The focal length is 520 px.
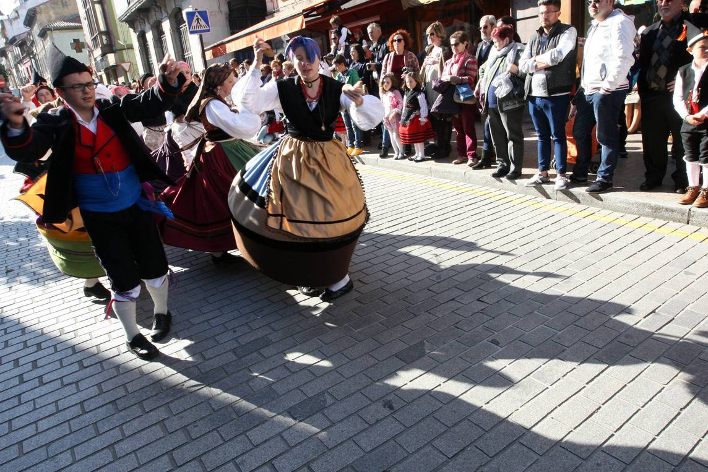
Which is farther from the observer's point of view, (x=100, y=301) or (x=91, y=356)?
(x=100, y=301)

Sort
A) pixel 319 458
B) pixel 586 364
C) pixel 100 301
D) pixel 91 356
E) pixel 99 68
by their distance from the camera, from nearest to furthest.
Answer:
pixel 319 458
pixel 586 364
pixel 91 356
pixel 100 301
pixel 99 68

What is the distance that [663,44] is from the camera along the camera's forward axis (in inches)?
206

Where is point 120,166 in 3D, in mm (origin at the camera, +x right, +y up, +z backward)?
(-1578, 468, -3474)

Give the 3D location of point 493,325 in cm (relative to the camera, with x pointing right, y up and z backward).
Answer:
(97, -62, -359)

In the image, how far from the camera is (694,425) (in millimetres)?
2545

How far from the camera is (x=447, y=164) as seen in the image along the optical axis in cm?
809

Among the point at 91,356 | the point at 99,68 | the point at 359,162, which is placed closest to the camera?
the point at 91,356

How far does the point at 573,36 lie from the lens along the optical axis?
5.52 m

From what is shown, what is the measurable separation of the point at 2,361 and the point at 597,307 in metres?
4.36

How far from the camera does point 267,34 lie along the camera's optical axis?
50.6 ft

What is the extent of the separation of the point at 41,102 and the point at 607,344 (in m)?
6.27

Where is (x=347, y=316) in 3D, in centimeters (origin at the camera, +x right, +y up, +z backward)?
(-5, -62, -396)

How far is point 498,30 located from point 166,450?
5.91m

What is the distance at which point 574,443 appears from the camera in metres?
2.51

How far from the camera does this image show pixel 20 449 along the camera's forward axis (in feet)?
9.31

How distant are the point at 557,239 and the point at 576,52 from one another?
2.14 m

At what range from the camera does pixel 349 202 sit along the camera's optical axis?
372 cm

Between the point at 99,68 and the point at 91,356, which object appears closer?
the point at 91,356

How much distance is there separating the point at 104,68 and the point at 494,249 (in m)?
40.8

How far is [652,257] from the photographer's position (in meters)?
4.37

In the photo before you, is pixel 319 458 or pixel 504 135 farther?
pixel 504 135

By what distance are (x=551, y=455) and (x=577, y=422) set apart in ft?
0.96
